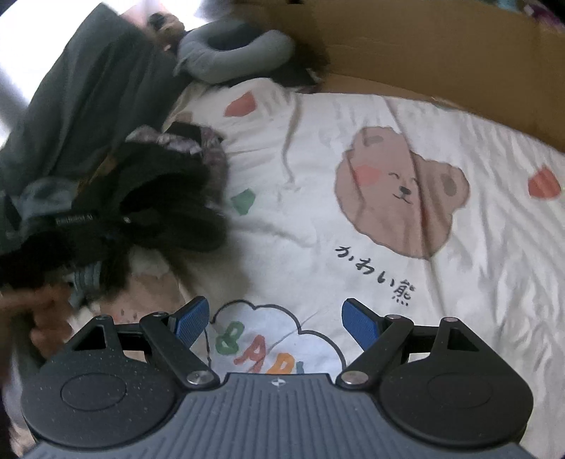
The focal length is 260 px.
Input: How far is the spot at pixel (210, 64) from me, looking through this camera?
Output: Approximately 51.3 cm.
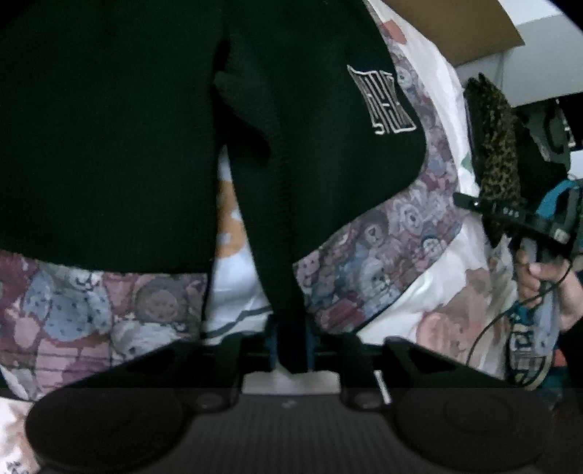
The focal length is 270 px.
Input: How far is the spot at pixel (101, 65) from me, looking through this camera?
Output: Approximately 9.3 cm.
